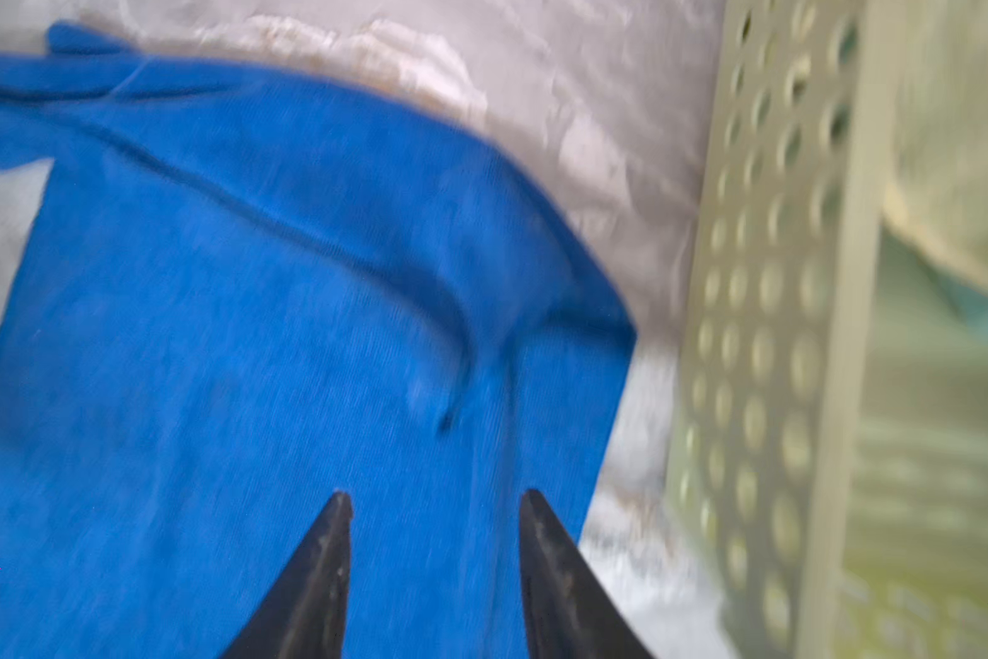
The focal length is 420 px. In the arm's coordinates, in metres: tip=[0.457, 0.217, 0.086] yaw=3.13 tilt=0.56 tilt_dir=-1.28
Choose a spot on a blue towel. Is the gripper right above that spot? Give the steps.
Blue towel: at (309, 305)
Where the gripper would land: (465, 427)
Gap right in the picture ~ -0.063 m
Gap up in the picture ~ 0.043 m
Picture right, in the arm's axes = (cos(yaw), sin(yaw)) = (cos(3.13), sin(3.13)) = (-1.000, 0.012)
Picture up, in the arm's axes = (-sin(yaw), cos(yaw)) = (-0.012, -1.000)
Move = gap right * picture right + gap up * picture up = -0.063 * (-1.000, 0.012) + 0.043 * (-0.012, -1.000) = (0.062, -0.044) m
New position = tip + move = (0.457, 0.217) + (0.062, -0.044) = (0.519, 0.173) m
Length of the move = sqrt(0.062**2 + (-0.044)**2) = 0.076 m
Lined up (within 0.02 m)? 0.076 >= 0.02, so no
